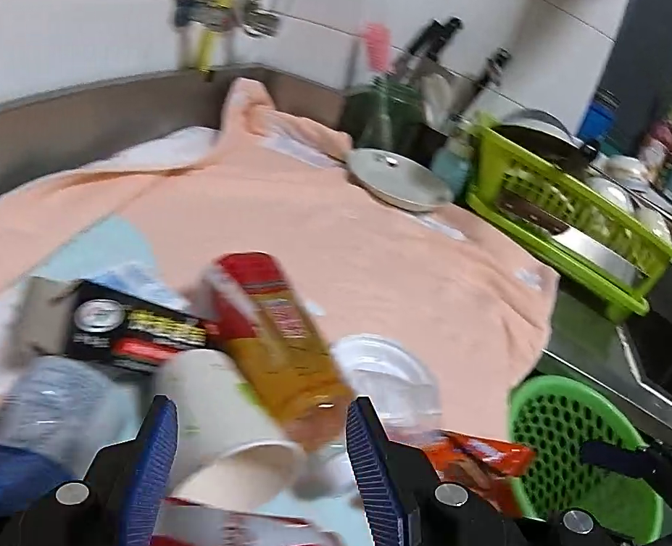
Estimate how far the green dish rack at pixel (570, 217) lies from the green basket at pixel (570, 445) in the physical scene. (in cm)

34.7

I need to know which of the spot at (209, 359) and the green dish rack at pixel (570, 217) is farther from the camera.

green dish rack at pixel (570, 217)

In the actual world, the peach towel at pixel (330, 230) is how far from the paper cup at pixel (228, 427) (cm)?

36.9

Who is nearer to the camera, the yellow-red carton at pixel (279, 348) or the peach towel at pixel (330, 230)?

yellow-red carton

